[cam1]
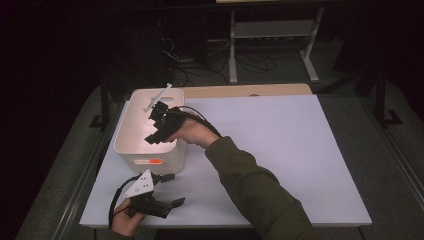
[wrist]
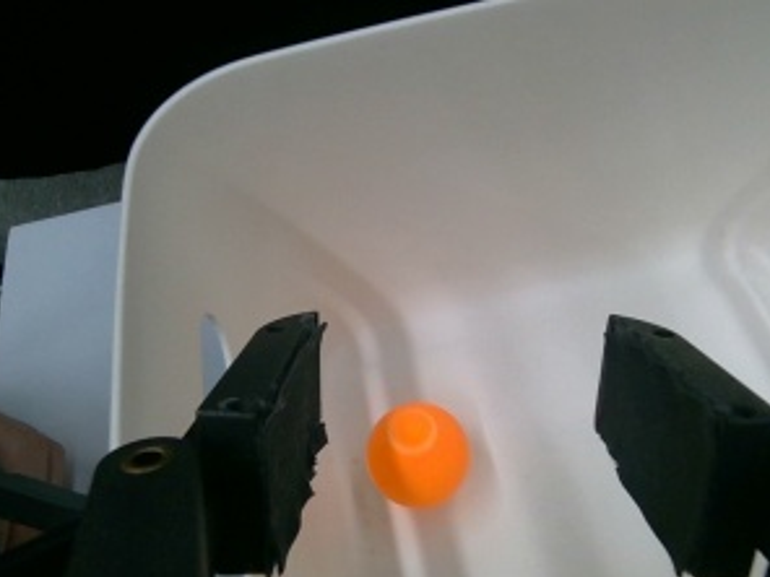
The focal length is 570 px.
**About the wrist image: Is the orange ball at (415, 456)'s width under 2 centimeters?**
no

